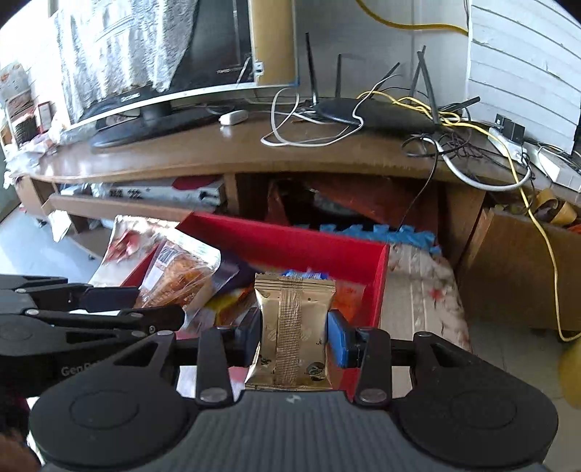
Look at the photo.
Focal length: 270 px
**Distance from the spot at (120,52) to the spot at (399,248)? Answer in mm. No need to be exact. Digits only.**
798

**Distance from the spot at (220,224) to the spot at (111,307)? Answer in mm. No need to be exact. Digits only.**
219

**Distance from the spot at (240,185) to the spot at (88,85)? Answer in mm. No need to be exact. Digits only.**
671

**How do the spot at (88,85) and the spot at (111,307) compare, which is closer to the camera?**
spot at (111,307)

**Which is closest to the camera between the spot at (144,456) and the spot at (399,248)?**
spot at (144,456)

**Where along the depth axis is the spot at (220,224), counting from the camera? Answer in mm. No need to be exact. Digits only.**
370

**distance camera the spot at (120,52)
Answer in mm. No need to be exact. Digits only.**
448

**So how far away from us is the spot at (240,185) in this picture? Answer in mm. No need to be exact. Digits only.**
431

